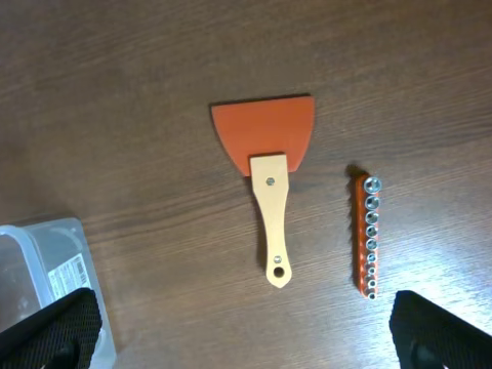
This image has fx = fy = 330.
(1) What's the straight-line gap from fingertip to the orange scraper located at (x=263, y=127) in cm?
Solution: 24.2
